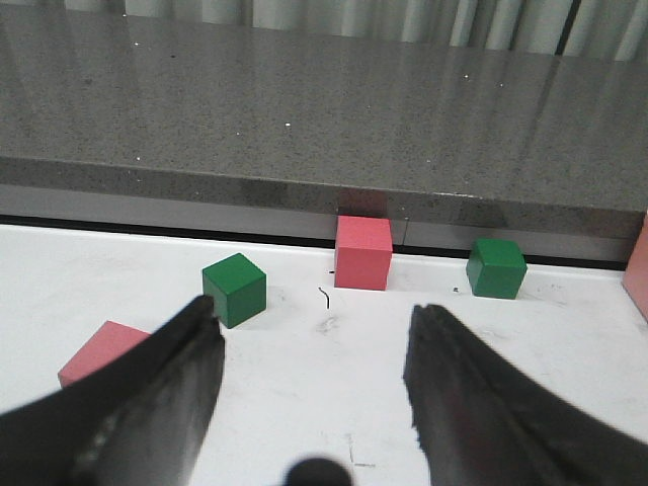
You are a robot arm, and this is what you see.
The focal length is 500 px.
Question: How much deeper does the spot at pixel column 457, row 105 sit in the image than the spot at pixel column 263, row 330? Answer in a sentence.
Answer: From the viewpoint, the spot at pixel column 457, row 105 is farther than the spot at pixel column 263, row 330 by approximately 12 inches.

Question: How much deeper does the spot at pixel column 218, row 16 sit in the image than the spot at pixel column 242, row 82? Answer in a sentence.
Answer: From the viewpoint, the spot at pixel column 218, row 16 is farther than the spot at pixel column 242, row 82 by approximately 11 inches.

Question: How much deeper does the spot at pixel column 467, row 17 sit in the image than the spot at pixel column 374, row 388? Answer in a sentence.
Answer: From the viewpoint, the spot at pixel column 467, row 17 is farther than the spot at pixel column 374, row 388 by approximately 24 inches.

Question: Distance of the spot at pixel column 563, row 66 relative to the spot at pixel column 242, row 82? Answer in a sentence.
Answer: The real-world distance between the spot at pixel column 242, row 82 and the spot at pixel column 563, row 66 is approximately 26 inches.

